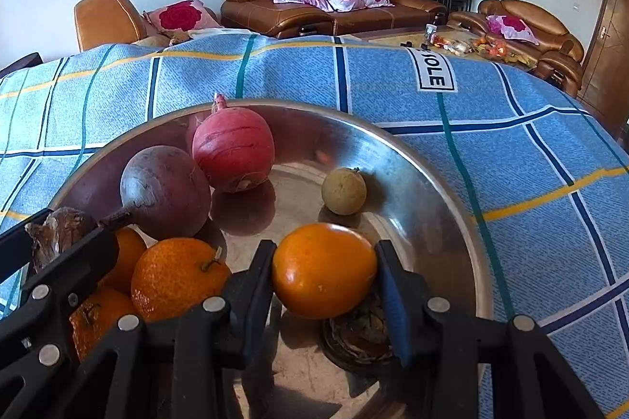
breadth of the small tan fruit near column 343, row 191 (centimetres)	2.7
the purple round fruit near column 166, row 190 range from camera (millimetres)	125
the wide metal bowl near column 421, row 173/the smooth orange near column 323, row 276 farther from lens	wide metal bowl
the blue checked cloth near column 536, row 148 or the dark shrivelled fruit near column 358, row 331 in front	dark shrivelled fruit
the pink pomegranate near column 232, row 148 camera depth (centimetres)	15.6
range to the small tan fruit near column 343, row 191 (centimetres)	16.6
